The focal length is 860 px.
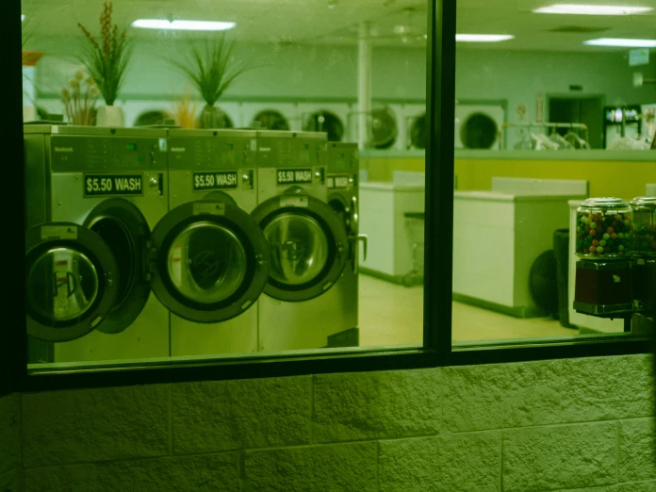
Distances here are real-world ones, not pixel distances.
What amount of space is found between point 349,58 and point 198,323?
954 centimetres

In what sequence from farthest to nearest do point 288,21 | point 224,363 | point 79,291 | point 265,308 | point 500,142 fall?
point 500,142, point 288,21, point 265,308, point 79,291, point 224,363

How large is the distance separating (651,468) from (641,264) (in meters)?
0.78

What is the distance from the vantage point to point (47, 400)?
2.62 meters

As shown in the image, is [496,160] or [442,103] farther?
[496,160]

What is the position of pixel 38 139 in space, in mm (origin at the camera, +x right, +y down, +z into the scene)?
(-1164, -430, 3454)

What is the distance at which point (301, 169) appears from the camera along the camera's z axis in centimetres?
476

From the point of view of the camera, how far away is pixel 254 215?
4.47 metres

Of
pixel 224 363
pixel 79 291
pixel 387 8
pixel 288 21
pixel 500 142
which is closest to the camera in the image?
pixel 224 363

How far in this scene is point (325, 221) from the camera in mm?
4789

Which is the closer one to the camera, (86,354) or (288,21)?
(86,354)

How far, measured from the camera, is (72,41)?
403 cm

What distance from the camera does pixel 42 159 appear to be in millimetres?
3495

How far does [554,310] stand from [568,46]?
34.7ft

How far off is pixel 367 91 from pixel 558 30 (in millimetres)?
2860

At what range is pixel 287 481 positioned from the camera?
9.50 feet

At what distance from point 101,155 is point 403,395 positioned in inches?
66.3

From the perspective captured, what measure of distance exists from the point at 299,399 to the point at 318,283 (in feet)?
6.46

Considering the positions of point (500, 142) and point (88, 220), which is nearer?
point (88, 220)

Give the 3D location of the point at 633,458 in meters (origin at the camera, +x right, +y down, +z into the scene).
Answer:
(1.14, 0.80, 3.25)

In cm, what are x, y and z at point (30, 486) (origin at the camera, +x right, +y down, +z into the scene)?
(-91, 74, 264)

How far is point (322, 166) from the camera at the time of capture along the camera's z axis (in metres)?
4.94

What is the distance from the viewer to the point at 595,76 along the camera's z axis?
12644 mm
